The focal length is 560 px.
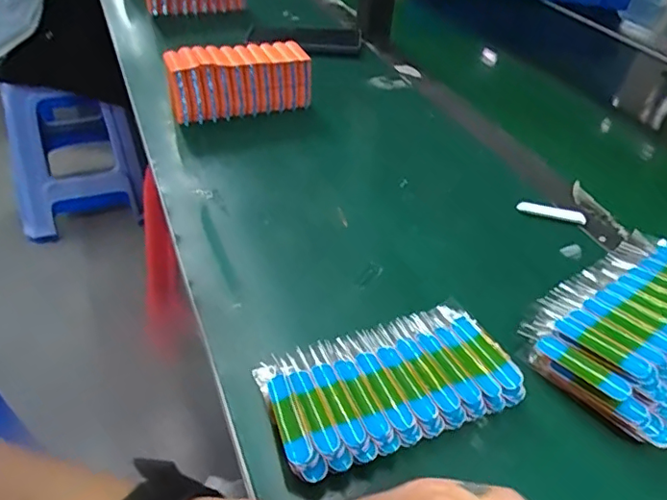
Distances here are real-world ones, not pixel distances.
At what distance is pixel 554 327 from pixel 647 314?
62 mm

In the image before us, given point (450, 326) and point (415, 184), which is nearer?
point (450, 326)

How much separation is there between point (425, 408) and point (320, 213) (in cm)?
22.0

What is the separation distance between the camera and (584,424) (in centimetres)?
35.1

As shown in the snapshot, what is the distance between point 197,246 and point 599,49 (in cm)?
102.5

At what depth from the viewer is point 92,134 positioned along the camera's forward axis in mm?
1705

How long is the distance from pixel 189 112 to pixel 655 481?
0.532 m

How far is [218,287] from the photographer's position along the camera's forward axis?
432 millimetres

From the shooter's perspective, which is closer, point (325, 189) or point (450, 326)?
point (450, 326)

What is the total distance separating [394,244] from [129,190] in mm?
1142

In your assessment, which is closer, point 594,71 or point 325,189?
point 325,189

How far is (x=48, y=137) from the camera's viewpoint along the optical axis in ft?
5.312

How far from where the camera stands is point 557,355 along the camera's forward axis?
1.187 feet

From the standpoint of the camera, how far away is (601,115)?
1172mm

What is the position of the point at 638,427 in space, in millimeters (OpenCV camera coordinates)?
(181, 105, 332)

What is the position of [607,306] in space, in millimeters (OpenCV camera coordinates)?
(189, 39, 386)

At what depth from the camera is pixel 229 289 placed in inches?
16.95

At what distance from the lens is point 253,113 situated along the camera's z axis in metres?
0.652

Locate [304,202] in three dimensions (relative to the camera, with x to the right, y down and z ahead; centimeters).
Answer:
(-2.7, -4.4, 51.6)

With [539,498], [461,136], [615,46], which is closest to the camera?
[539,498]

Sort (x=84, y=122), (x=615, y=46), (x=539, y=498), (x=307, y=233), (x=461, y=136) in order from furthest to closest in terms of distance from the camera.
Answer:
(x=84, y=122) > (x=615, y=46) > (x=461, y=136) > (x=307, y=233) > (x=539, y=498)

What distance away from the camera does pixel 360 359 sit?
369 mm

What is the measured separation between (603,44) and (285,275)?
3.334 feet
